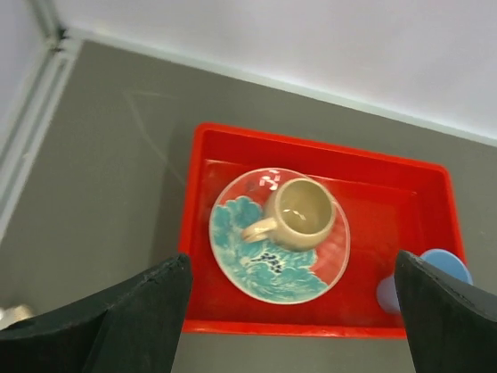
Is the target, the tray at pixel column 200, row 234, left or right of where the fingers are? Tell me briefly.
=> I'd say left.
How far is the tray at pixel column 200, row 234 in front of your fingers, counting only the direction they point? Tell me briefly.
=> 227 millimetres or so.
